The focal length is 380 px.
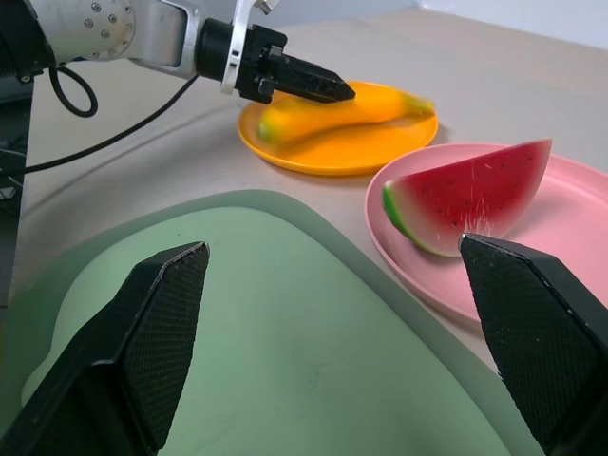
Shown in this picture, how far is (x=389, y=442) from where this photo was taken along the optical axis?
16.2 cm

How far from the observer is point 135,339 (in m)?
0.061

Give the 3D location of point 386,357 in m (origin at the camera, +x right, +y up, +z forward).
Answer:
(0.045, -0.068, 0.194)

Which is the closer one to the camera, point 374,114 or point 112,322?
point 112,322

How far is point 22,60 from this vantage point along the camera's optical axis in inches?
9.91

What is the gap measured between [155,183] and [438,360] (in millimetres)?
268

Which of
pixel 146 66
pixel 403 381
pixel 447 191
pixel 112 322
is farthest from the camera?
pixel 146 66

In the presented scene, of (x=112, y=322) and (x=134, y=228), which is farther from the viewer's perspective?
(x=134, y=228)

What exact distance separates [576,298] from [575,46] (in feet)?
2.397

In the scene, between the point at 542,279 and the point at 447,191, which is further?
the point at 447,191

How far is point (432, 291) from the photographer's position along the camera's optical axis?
22.9 centimetres

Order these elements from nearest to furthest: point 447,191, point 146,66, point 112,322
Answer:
1. point 112,322
2. point 447,191
3. point 146,66

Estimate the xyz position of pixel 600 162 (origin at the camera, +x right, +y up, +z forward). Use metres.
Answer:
(0.261, 0.056, 0.320)

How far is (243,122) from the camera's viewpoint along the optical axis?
38.6cm

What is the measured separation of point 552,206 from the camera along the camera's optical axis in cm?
27.3

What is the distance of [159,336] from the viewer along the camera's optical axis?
0.069 meters

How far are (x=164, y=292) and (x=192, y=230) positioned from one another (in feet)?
0.689

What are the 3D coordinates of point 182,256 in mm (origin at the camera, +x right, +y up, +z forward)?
(-27, -6, 86)

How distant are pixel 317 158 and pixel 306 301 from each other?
0.167 m

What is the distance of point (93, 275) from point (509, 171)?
0.286 metres

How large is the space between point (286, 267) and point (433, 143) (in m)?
0.210

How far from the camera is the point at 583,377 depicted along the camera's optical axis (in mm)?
60

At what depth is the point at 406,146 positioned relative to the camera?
0.352 metres
